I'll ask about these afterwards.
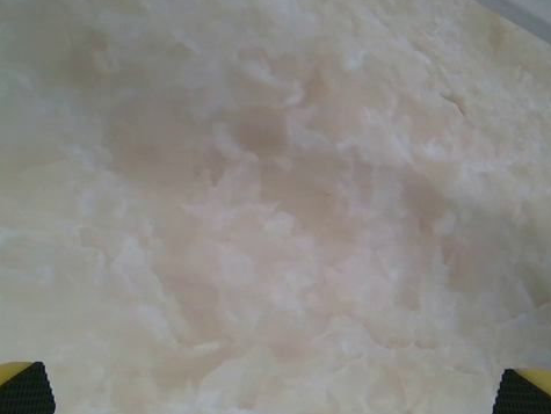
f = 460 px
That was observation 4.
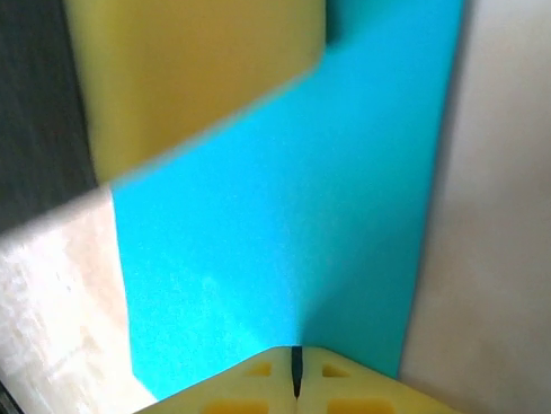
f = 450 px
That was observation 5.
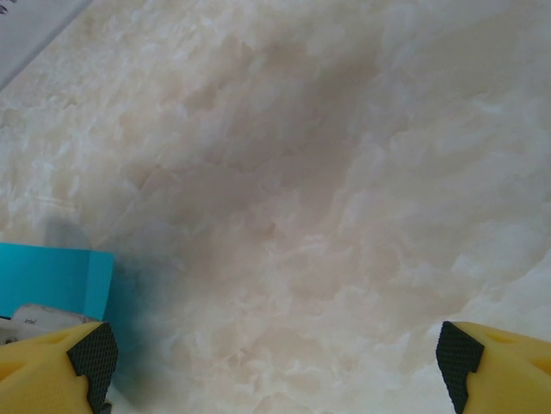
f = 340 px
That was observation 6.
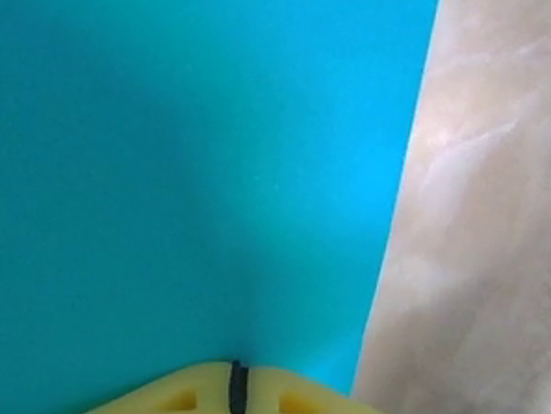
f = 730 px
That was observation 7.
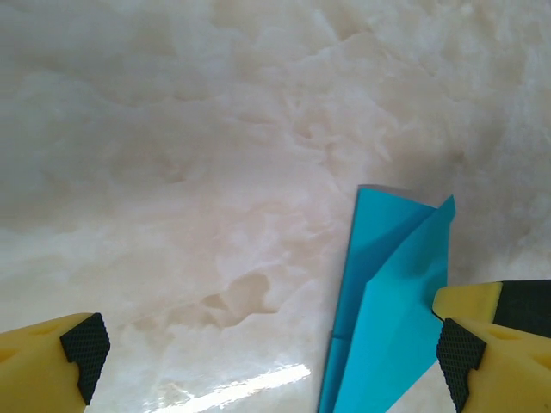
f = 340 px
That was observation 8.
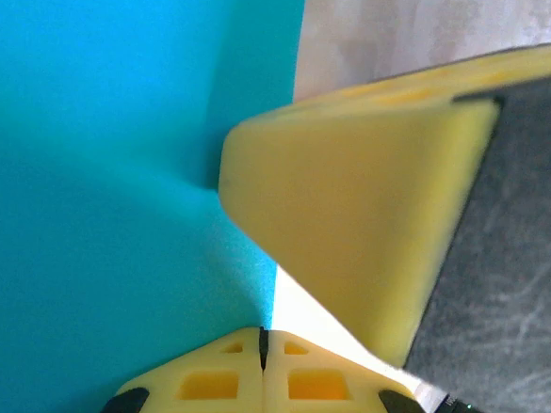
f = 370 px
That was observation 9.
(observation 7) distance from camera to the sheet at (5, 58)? Around 5.7 centimeters.
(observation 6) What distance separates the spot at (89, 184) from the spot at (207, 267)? Around 18.1 centimeters.
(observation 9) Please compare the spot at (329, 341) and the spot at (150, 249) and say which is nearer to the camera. The spot at (150, 249).
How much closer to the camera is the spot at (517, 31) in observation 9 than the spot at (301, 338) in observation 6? 3.9 centimeters.
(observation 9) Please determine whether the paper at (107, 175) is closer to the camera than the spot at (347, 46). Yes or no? Yes.
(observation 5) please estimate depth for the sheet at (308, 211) Around 8.2 centimeters.
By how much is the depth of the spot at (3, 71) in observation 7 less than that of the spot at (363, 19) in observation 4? 29.6 centimeters.
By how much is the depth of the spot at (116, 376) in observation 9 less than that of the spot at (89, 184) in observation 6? 28.0 centimeters.
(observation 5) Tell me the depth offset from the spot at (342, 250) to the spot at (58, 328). Around 14.0 centimeters.
